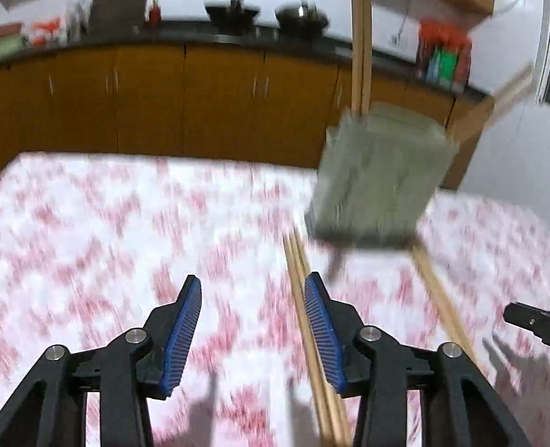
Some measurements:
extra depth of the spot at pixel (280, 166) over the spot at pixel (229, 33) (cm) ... 33.9
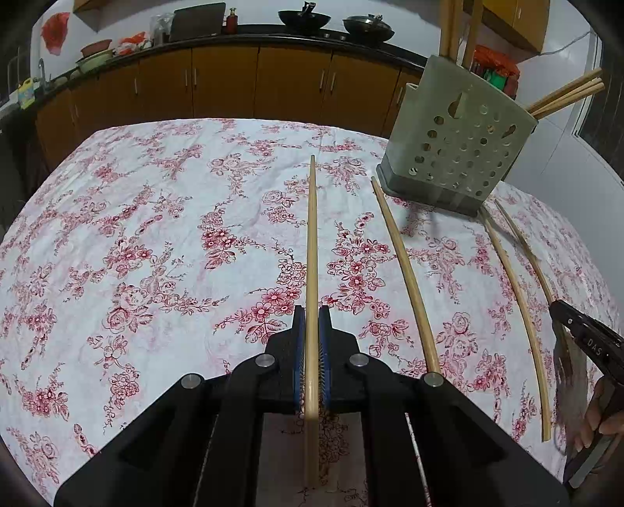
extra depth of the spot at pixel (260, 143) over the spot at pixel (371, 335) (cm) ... 12.1
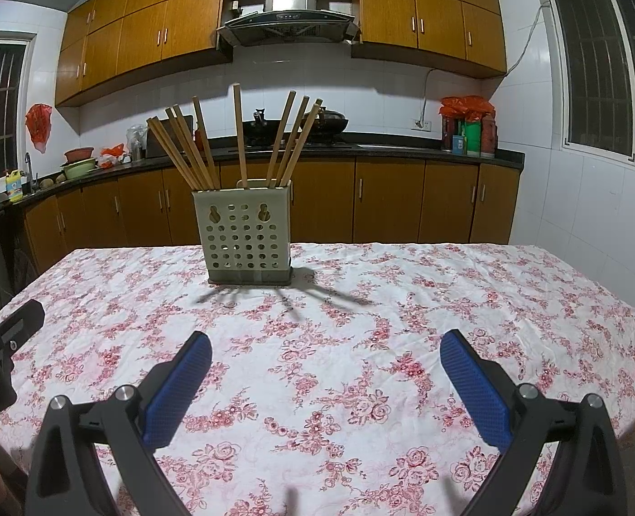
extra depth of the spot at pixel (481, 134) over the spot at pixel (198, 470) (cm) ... 152.8
